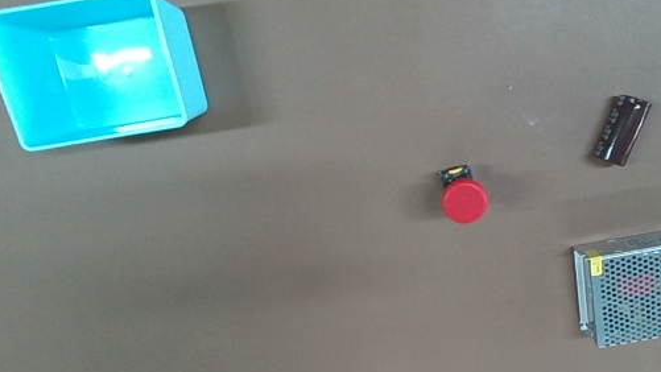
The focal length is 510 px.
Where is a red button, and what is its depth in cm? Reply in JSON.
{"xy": [465, 195], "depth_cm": 42.9}
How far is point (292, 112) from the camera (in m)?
0.480
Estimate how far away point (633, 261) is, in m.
0.483
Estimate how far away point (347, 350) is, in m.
0.553
